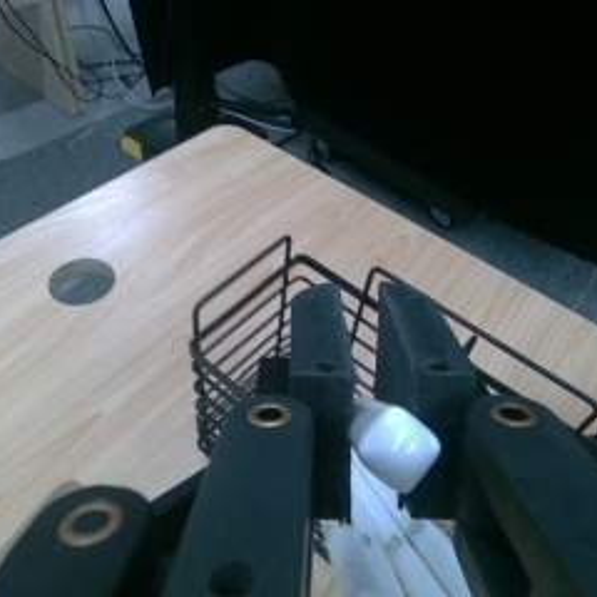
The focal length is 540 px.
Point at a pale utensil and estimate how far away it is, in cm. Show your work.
Location: (391, 448)
Edges: (356, 414), (427, 473)
Size in pixels = √((427 − 356)² + (473 − 414)²) = 92 px
Physical size ≈ 1.3 cm
Depth = focal length × physical size ÷ size in pixels = 540 × 1.3 ÷ 92 = 7.6 cm
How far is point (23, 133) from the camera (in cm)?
154.0
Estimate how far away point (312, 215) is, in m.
0.503
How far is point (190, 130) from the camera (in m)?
1.557
